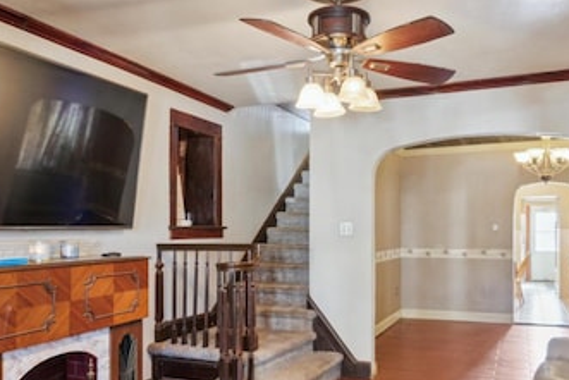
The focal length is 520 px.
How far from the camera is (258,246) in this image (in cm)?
528

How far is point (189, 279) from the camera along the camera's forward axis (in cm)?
473

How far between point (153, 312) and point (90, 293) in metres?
1.34

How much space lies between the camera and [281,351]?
4160 millimetres

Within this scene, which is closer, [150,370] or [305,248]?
[150,370]

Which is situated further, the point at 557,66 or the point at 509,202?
the point at 509,202

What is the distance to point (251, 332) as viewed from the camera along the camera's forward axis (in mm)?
3790

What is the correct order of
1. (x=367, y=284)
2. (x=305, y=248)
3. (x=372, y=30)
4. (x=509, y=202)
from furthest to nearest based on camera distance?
(x=509, y=202) > (x=305, y=248) > (x=367, y=284) > (x=372, y=30)

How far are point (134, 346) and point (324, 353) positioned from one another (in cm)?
180

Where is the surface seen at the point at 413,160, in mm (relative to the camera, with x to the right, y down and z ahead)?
(1948, -429, 7643)

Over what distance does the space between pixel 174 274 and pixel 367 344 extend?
5.81ft

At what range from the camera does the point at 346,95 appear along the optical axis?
8.19 ft

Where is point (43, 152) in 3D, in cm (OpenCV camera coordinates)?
(-140, -21, 320)

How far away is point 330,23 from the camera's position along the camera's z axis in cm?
260

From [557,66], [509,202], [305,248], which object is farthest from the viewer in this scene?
[509,202]

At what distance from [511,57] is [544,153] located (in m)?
3.03

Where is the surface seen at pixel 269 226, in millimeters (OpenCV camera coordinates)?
(-161, 435, 6148)

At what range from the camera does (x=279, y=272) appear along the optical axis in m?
5.32

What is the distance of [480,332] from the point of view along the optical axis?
6206 millimetres

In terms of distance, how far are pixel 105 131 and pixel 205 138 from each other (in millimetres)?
1560

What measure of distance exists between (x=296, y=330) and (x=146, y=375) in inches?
52.1

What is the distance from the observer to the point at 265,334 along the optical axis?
4632mm

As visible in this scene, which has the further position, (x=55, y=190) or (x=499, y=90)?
(x=499, y=90)
